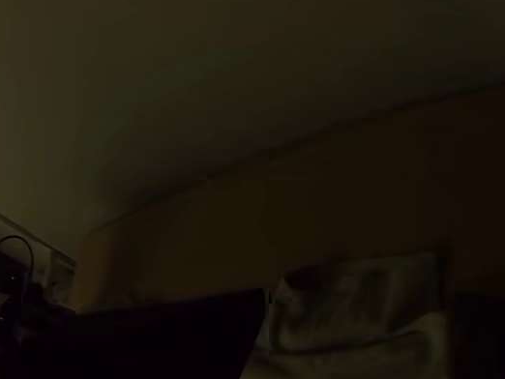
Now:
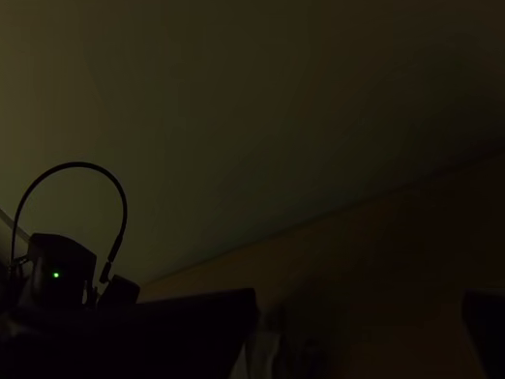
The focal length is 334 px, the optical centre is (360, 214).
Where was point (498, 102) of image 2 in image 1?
out of view
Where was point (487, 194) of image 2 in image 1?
[483, 139]
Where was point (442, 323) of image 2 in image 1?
[419, 313]
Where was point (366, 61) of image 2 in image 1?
out of view
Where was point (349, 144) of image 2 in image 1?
[303, 63]
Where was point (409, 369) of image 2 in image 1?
[375, 371]
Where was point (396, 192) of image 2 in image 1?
[362, 126]
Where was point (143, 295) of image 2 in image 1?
[85, 246]
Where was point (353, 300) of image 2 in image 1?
[304, 269]
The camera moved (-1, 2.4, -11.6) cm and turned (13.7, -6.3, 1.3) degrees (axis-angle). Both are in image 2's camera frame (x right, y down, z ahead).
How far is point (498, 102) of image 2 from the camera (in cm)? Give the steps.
Match in image 1: out of view, so can't triangulate
Estimated depth ~ 43.9 cm
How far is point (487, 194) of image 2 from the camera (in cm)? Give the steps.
Match in image 1: (483, 139)
Lens distortion: too large to triangulate
Estimated depth ~ 44.7 cm
